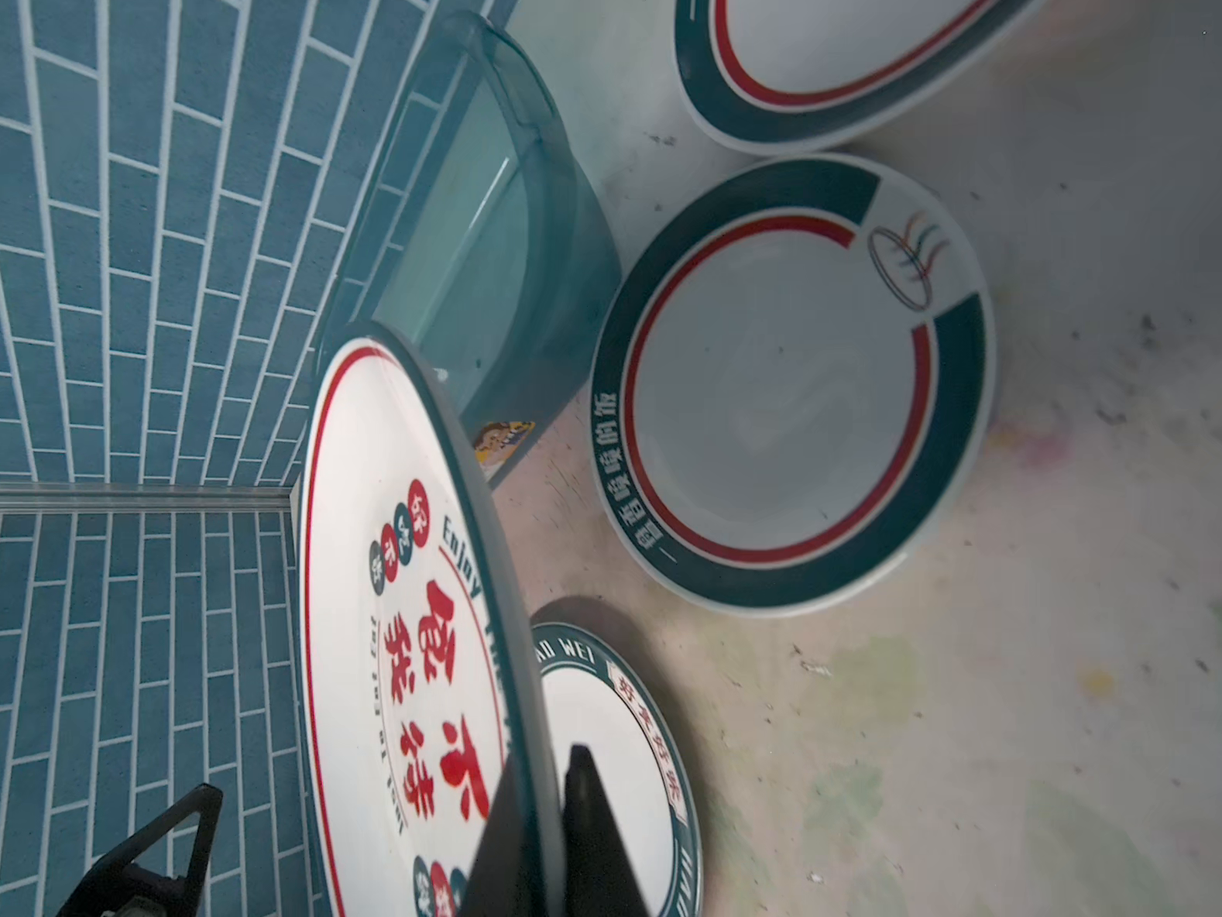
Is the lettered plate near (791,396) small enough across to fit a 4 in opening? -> No
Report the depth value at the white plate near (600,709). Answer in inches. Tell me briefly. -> Close to 12.3 in.
